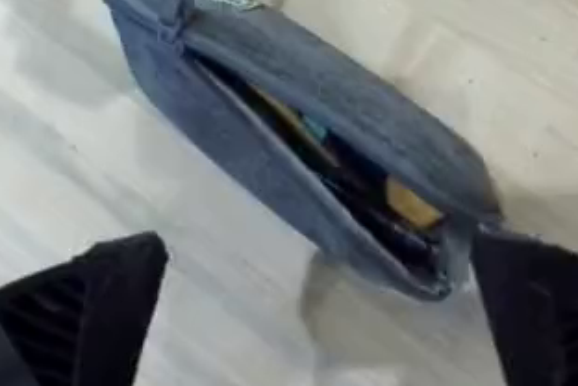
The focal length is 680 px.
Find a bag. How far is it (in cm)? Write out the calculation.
Pixel: (373, 212)
Opposite edges: (235, 177), (338, 53)
Apparent size = sqrt((338 - 235)^2 + (177 - 53)^2) = 161 px
Physical size: about 8.0 cm
Depth = focal length * physical size / apparent size = 680 * 8.0 / 161 = 33.8 cm
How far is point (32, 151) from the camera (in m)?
0.43
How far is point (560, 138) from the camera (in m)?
0.36
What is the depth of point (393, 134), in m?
0.30
